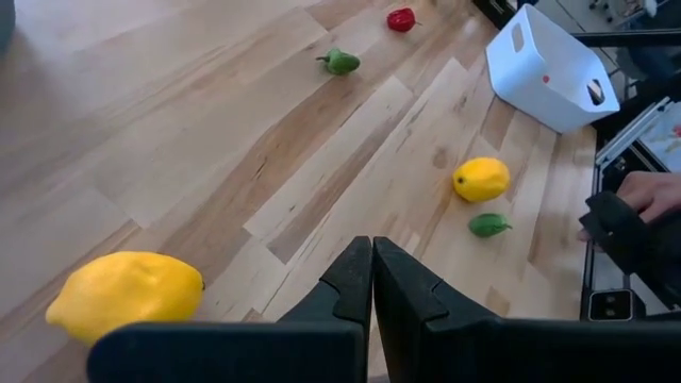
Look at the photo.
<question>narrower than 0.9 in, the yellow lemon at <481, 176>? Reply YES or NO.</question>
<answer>NO</answer>
